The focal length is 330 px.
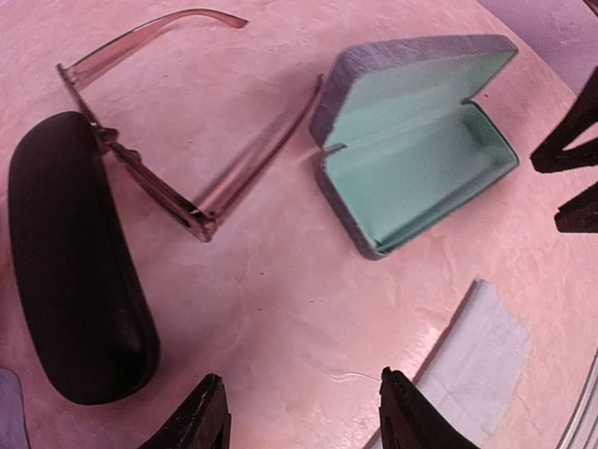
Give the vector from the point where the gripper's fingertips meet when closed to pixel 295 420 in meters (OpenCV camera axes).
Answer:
(-0.003, 0.049, 0.055)

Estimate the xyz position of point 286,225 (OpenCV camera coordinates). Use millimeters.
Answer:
(-8, 0, 185)

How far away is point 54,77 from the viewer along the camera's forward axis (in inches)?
7.43

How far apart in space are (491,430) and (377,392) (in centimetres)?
9.5

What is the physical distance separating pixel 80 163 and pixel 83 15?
200 millimetres

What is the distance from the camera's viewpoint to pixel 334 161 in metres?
0.20

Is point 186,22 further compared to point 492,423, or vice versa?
point 186,22

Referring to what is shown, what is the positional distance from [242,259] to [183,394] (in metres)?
0.08

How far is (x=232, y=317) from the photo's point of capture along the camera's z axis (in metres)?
0.16

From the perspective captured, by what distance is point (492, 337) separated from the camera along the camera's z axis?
18.5 cm

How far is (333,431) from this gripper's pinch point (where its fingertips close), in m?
0.08

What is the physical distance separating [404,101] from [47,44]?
11.63 inches

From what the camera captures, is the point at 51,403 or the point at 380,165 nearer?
the point at 51,403

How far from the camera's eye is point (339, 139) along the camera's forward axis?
17.9 centimetres

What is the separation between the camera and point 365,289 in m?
0.18

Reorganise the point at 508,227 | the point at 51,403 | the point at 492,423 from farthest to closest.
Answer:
the point at 508,227, the point at 492,423, the point at 51,403

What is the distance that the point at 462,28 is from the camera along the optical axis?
31.0 cm

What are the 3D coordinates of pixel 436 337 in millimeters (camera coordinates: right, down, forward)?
(82, 67, 179)

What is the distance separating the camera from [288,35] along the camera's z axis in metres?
0.24

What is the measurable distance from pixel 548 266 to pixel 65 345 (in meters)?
0.33

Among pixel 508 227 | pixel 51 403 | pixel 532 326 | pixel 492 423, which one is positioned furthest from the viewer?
pixel 508 227

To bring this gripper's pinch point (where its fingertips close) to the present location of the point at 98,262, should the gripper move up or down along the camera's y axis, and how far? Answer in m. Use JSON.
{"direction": "up", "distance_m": 0.034}

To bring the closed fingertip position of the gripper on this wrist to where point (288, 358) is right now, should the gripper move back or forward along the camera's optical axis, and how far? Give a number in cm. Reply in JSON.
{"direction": "forward", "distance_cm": 6.6}

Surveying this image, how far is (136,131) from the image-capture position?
18.6 cm

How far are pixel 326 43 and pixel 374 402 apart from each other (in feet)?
0.86

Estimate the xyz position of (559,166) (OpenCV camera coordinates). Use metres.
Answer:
(0.151, -0.034, 0.149)

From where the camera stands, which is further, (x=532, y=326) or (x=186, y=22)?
(x=186, y=22)
